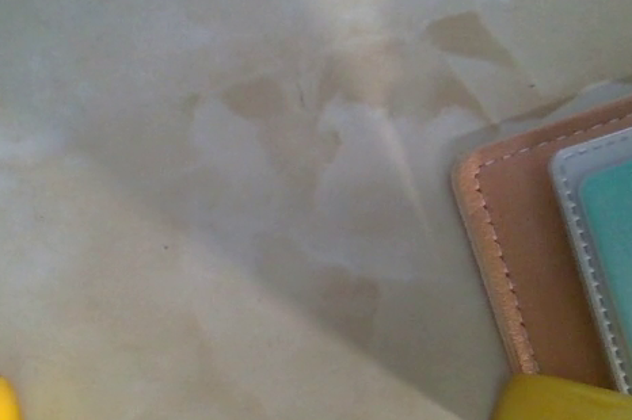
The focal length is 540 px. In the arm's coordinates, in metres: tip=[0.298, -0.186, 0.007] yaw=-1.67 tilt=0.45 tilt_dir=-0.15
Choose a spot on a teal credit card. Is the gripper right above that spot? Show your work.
Teal credit card: pixel (625, 184)
Spot straight below the gripper: (258, 398)
Error right in the image ~ 0.058 m
Error up in the image ~ 0.038 m
Image right, in the arm's axes = (cos(yaw), sin(yaw)) = (cos(-1.67), sin(-1.67)) = (-0.099, -0.995)
Image up, in the arm's axes = (-sin(yaw), cos(yaw)) = (0.995, -0.099)
Move = error right * image right + error up * image up = 0.058 * (-0.099, -0.995) + 0.038 * (0.995, -0.099) = (0.032, -0.061) m
Goal = tip + move = (0.298, -0.186) + (0.032, -0.061) = (0.330, -0.247) m
Length of the move = sqrt(0.032**2 + (-0.061)**2) = 0.069 m
Lined up (within 0.02 m)? 0.069 >= 0.02, so no
